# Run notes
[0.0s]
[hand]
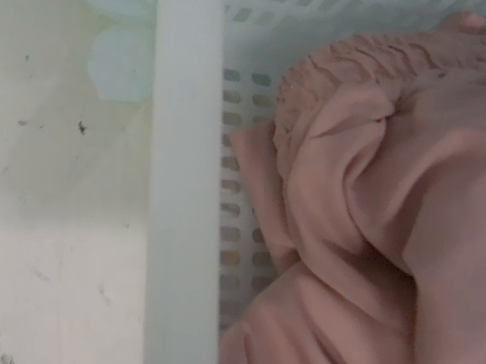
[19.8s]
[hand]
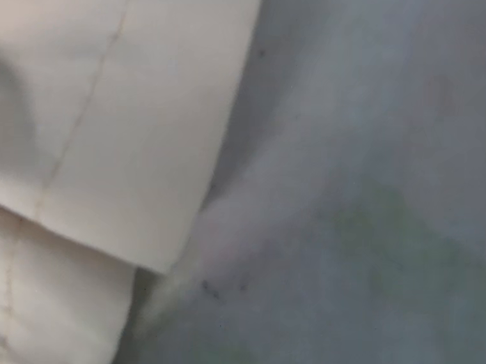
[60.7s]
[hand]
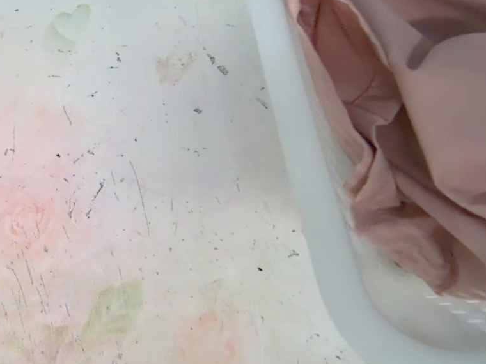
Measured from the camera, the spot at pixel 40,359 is 26.2 cm away.
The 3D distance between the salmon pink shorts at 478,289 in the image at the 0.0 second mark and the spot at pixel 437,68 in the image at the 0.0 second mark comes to 7.9 cm.
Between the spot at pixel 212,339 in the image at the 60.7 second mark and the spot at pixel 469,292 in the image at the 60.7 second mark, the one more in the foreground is the spot at pixel 469,292 in the image at the 60.7 second mark.
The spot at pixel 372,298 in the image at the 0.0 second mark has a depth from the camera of 16.8 cm.
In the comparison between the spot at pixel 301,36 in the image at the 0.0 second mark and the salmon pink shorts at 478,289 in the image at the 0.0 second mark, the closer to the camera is the salmon pink shorts at 478,289 in the image at the 0.0 second mark.
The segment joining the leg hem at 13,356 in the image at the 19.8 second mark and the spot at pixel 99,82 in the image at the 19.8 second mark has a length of 5.8 cm.
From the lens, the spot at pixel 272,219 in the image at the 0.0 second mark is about 19.0 cm away.
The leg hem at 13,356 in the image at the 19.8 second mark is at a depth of 8.5 cm.
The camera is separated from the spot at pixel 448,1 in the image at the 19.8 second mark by 8.2 cm.
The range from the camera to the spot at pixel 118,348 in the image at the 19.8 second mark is 9.3 cm.
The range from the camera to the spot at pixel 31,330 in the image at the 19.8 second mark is 8.5 cm.
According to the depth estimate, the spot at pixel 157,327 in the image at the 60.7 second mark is 26.5 cm from the camera.
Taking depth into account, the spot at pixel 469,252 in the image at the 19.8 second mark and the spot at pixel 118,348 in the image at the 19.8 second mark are 6.7 cm apart.
